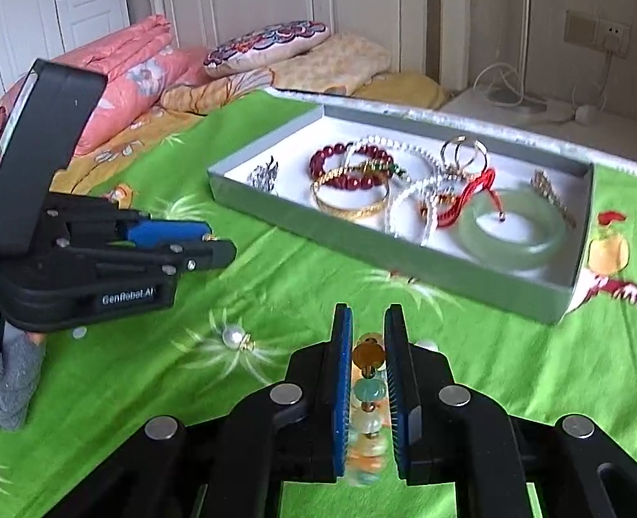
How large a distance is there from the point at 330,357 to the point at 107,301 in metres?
0.110

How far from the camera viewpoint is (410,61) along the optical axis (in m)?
1.035

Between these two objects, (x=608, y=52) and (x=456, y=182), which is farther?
(x=608, y=52)

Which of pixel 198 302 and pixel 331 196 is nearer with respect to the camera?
pixel 198 302

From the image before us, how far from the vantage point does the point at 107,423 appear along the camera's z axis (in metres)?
0.188

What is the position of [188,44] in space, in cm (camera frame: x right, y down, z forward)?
(-63.2, -96.8, 159.1)

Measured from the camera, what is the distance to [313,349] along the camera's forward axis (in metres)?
0.100

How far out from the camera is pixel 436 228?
28.1cm

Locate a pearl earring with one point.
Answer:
(234, 336)

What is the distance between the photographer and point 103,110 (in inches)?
37.03

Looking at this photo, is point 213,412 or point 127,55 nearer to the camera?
point 213,412

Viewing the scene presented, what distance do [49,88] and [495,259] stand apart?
10.10 inches

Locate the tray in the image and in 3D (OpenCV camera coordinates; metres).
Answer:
(393, 246), at (0.046, -0.008, 0.240)

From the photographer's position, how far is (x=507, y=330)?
207 millimetres

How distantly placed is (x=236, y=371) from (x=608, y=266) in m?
0.254

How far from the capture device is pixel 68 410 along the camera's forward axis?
0.638ft

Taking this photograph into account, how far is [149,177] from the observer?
398 millimetres

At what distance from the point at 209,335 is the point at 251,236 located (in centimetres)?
9.5

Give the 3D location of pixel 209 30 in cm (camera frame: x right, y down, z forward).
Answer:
(-49.0, -95.1, 145.4)
